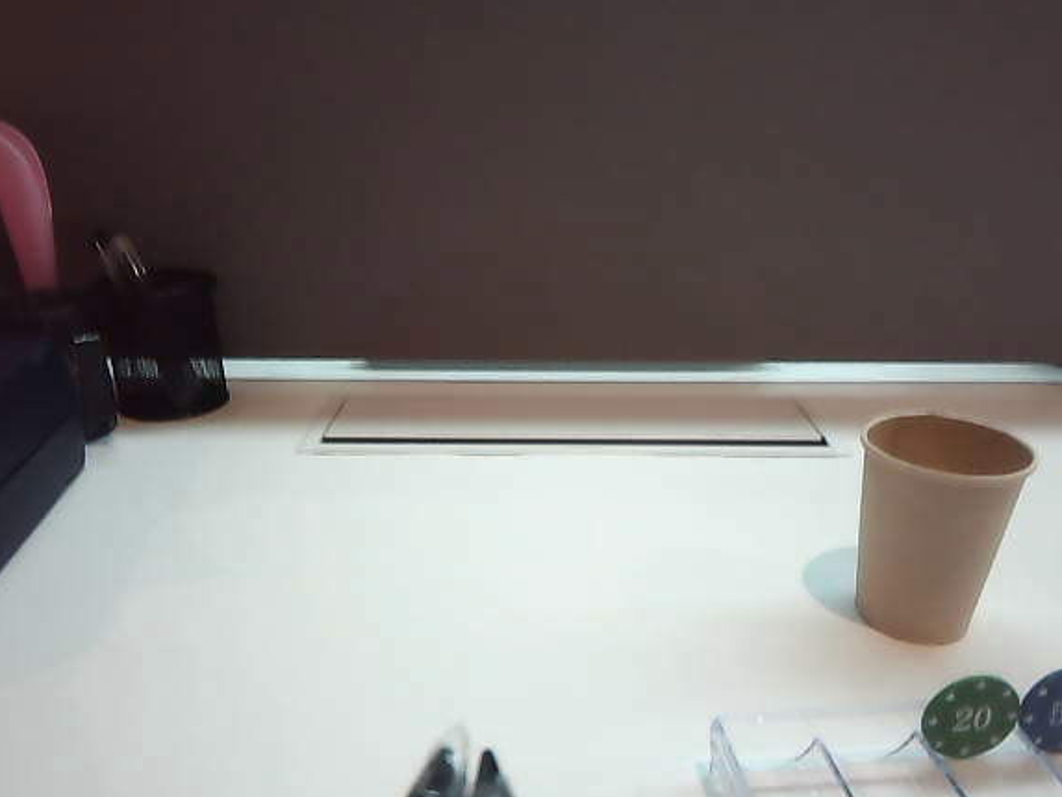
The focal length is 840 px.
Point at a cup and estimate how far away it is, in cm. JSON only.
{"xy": [942, 477], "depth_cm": 34.9}
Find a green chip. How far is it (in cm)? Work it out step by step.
Position in the image: (970, 714)
Edges: (925, 739), (1016, 693)
Size in pixels = sqrt((1016 - 925)**2 + (739 - 693)**2) = 102 px
Physical size ~ 3.7 cm
Distance from the camera = focal length * physical size / size in pixels = 840 * 3.7 / 102 = 30.5 cm
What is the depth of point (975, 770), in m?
0.321
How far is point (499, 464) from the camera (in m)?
0.576
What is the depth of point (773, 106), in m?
0.622
